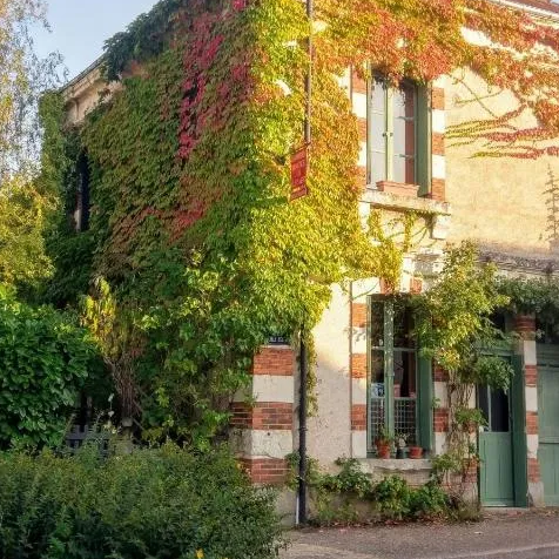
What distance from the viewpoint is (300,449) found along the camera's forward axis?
10.6 m

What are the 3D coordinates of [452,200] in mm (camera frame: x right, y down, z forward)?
(2314, -1059, 12411)

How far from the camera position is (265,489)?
8.66 m

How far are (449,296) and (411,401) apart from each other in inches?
58.7

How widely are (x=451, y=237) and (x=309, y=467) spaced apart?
371 cm

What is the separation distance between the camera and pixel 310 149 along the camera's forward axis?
10918 mm

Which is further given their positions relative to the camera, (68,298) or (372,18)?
(68,298)

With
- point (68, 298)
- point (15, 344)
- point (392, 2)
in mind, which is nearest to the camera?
point (15, 344)

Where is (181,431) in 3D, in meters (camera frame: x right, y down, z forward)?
(-1.11, 1.73, 10.57)

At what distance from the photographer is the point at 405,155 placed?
12.4m

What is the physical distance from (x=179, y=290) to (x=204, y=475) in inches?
163

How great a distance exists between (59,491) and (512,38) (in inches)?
383

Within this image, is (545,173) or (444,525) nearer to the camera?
(444,525)

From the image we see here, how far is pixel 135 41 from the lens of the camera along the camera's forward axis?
44.7ft

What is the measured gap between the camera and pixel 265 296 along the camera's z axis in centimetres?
1028

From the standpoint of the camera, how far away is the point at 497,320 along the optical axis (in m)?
13.0

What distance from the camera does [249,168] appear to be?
10.7 metres

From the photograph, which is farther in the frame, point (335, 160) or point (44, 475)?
point (335, 160)

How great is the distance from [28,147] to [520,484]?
948 cm

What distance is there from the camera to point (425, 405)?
11.9 meters

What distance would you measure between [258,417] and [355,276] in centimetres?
210

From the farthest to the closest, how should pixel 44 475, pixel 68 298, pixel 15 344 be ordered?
pixel 68 298
pixel 15 344
pixel 44 475

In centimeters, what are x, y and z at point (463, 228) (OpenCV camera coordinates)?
(246, -68, 1245)
